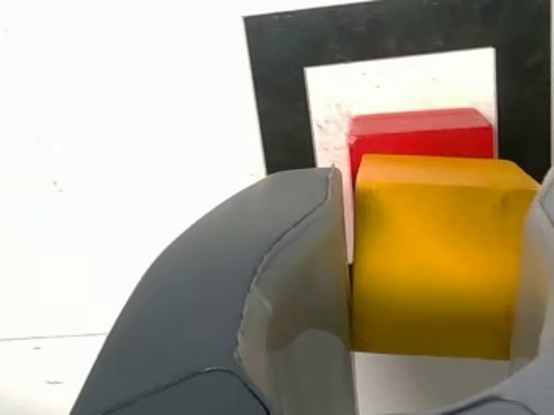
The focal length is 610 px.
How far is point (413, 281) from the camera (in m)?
0.124
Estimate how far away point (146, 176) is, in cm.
21.7
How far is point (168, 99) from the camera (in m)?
0.208
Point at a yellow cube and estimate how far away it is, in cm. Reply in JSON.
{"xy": [454, 268], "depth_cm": 12.3}
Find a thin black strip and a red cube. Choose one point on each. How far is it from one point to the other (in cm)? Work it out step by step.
Thin black strip: pixel (506, 19), depth ~ 19.2 cm
Red cube: pixel (460, 132), depth ~ 17.1 cm
Difference in the image plane ~ 4.4 cm
Depth difference = 19.2 - 17.1 = 2.1 cm
Straight-line distance = sqrt(difference in the image plane**2 + depth difference**2) = sqrt(4.4**2 + 2.1**2) = 4.9 cm
